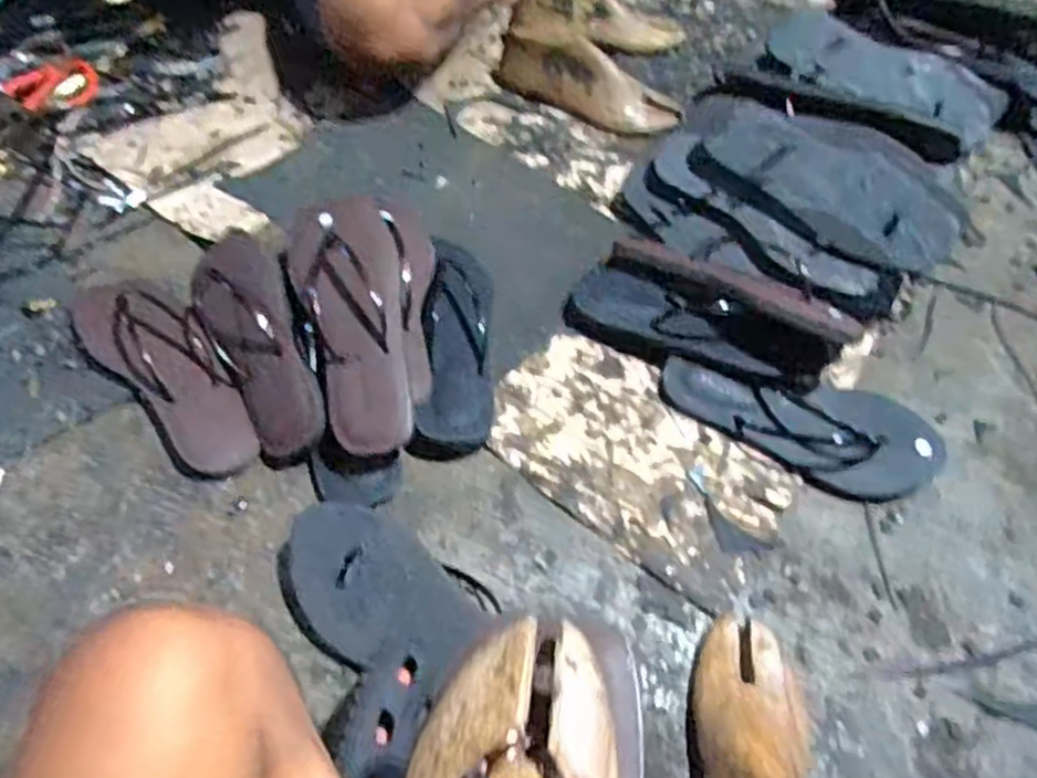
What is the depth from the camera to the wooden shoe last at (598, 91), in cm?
98.8
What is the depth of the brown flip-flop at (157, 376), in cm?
72.4
